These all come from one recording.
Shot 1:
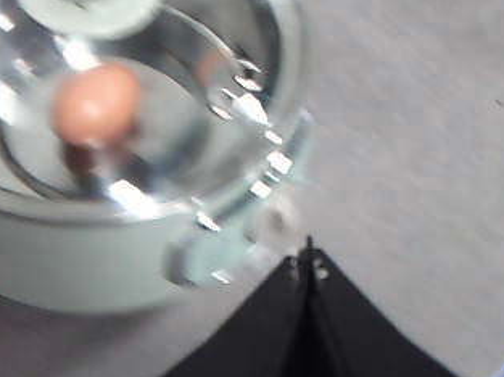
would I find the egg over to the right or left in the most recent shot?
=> left
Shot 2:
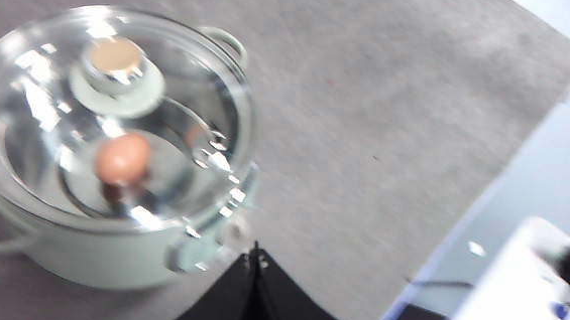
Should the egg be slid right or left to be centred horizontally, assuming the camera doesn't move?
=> right
